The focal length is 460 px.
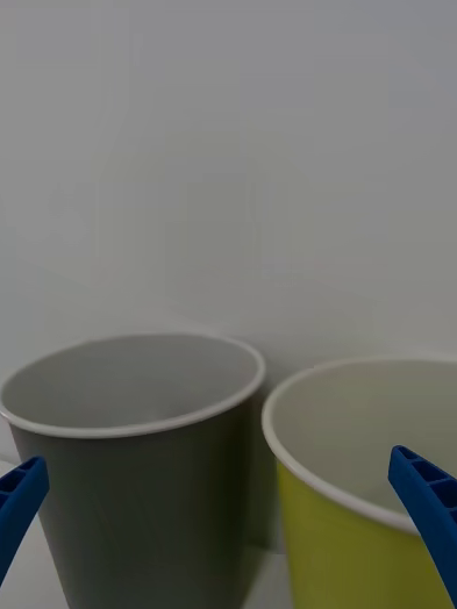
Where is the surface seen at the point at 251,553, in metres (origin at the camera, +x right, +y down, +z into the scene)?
(0.024, 0.259, 0.458)

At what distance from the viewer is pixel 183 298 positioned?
43.2cm

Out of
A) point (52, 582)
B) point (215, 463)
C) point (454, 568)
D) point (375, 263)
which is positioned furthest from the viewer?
point (52, 582)

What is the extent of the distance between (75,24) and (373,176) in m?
0.299

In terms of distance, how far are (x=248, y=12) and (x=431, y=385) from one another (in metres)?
0.311

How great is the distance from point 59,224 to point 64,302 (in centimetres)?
8.6

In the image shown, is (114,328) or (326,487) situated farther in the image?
(114,328)

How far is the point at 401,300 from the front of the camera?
13.59 inches

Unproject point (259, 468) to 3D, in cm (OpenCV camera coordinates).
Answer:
(3.0, 15.9, 43.1)

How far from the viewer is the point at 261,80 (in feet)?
1.168

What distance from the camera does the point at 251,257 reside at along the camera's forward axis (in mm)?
390

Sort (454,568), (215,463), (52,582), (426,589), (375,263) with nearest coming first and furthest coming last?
(454,568) → (426,589) → (215,463) → (375,263) → (52,582)

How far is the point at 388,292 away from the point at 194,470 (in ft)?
0.634

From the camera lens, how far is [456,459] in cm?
33.2

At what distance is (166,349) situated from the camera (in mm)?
445

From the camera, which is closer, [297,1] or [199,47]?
[297,1]

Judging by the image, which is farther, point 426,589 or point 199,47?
point 199,47

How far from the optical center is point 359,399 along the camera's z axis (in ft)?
1.137

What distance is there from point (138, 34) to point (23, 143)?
170 millimetres

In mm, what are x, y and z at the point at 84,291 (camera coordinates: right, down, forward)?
(-154, -14, 487)

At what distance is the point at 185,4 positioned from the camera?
37.0 centimetres

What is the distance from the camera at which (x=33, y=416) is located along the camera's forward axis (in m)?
0.353

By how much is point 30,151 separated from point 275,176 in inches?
10.55
